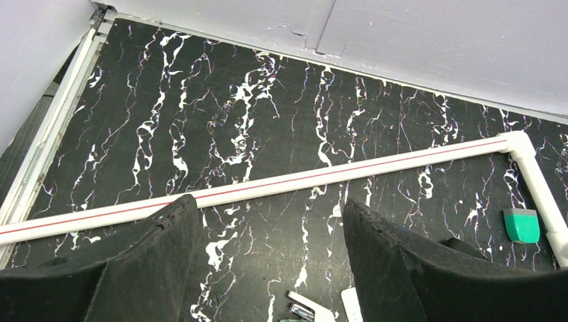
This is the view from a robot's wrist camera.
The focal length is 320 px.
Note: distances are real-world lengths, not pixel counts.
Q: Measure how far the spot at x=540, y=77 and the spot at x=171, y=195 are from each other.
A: 625mm.
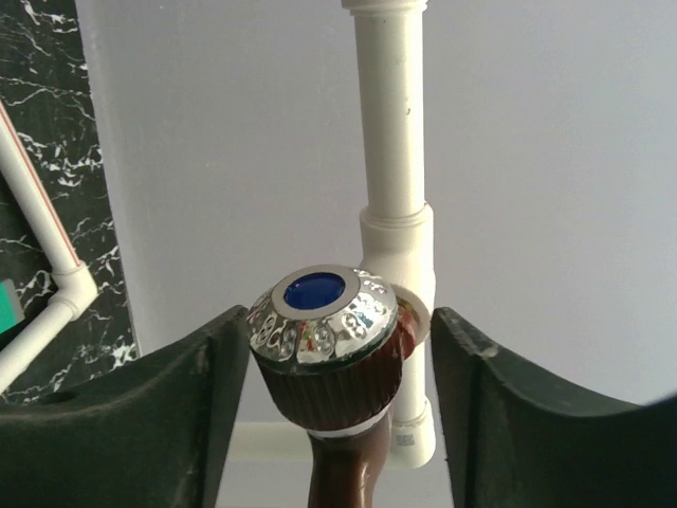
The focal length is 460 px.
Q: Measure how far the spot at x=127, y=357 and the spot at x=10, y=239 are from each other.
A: 237mm.
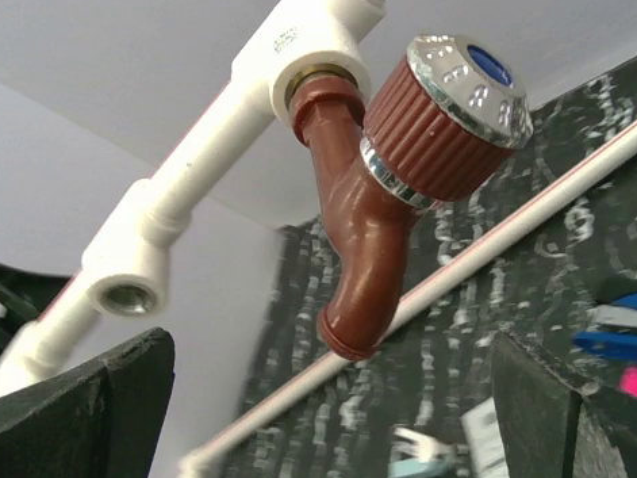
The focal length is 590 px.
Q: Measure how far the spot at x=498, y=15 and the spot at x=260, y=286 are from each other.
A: 621mm.
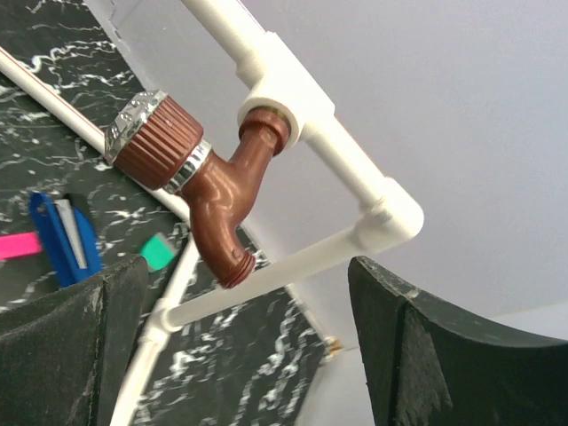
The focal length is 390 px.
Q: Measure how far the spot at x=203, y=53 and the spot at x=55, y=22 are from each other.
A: 239mm.
